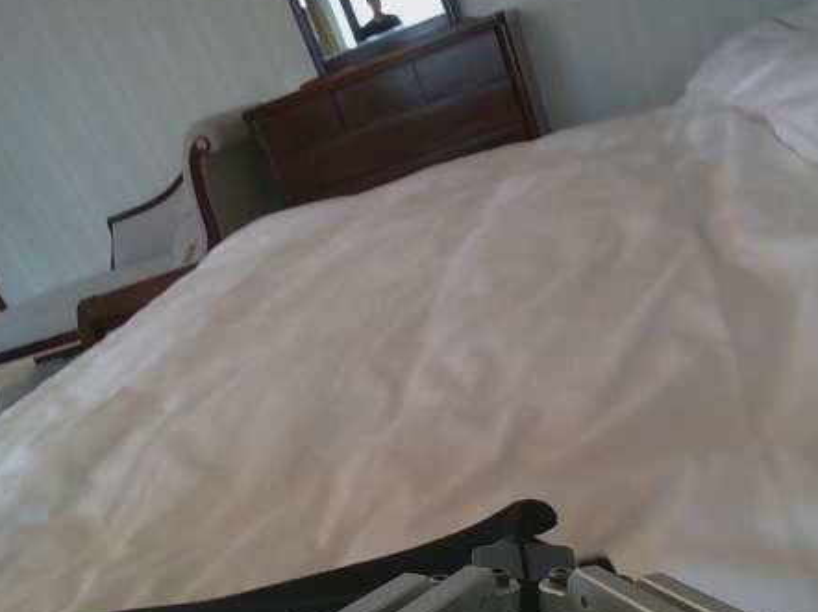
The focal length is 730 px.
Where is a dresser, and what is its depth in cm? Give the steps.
Position in the image: (445, 98)
Opposite edges: (265, 151), (527, 71)
Apparent size = sqrt((527 - 265)^2 + (151 - 71)^2) = 274 px
Physical size ≈ 114.5 cm
Distance = focal length * physical size / apparent size = 730 * 114.5 / 274 = 305.1 cm
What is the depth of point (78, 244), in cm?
389.3
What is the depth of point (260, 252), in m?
1.228
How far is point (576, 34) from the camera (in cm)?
313.6
